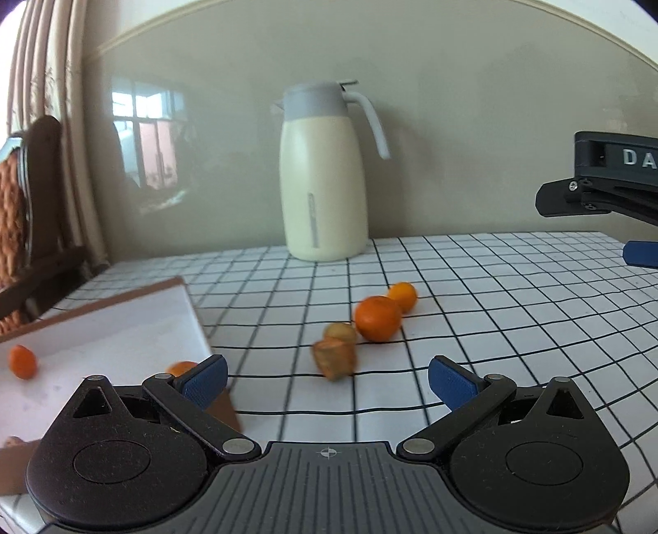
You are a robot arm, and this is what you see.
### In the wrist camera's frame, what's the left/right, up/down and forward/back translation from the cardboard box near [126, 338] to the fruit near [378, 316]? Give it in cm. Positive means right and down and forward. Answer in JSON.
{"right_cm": 26.8, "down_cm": -3.5, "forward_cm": -3.7}

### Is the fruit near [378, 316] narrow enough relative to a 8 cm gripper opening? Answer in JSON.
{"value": true}

